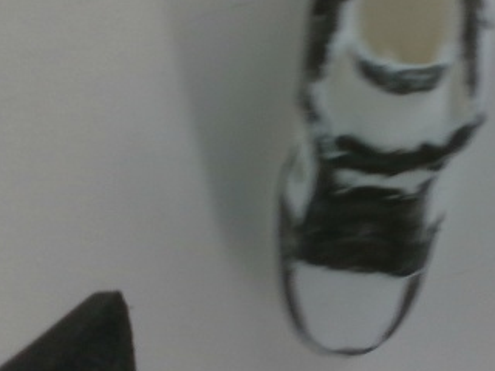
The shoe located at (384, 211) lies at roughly 0.20 m from the camera.
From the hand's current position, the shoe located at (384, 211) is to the right.
